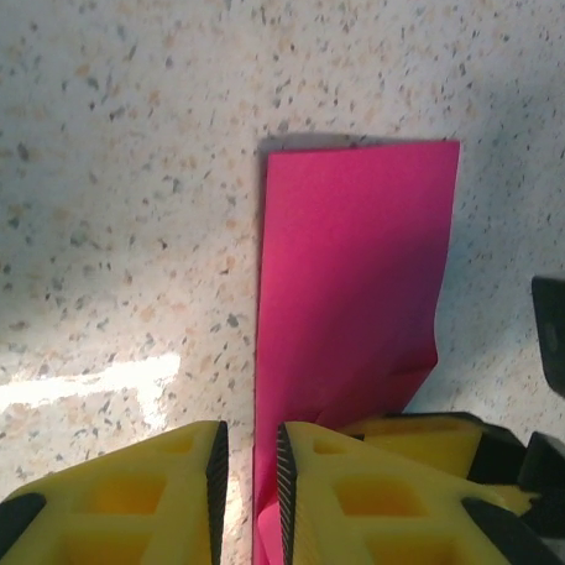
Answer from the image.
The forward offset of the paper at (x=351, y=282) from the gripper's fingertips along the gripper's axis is 8.1 cm.
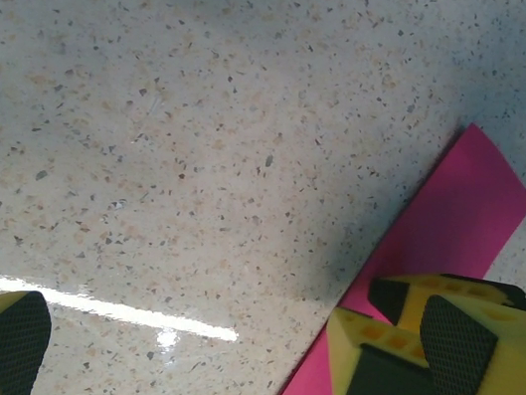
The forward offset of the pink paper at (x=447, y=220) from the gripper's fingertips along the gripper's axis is 12.8 cm.
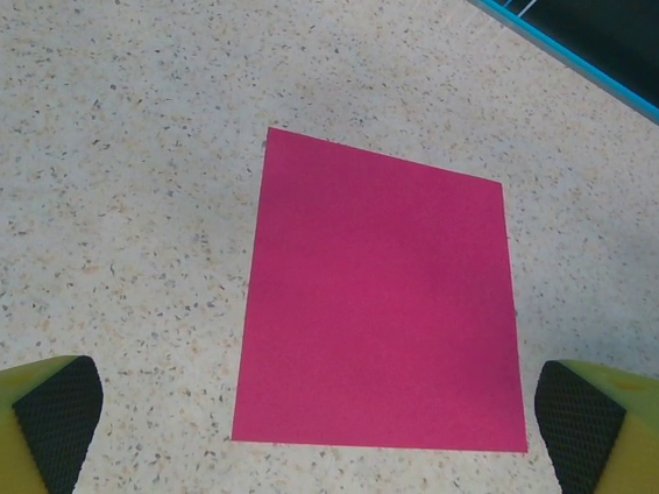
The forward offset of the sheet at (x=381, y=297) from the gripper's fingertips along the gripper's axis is 16.6 cm.
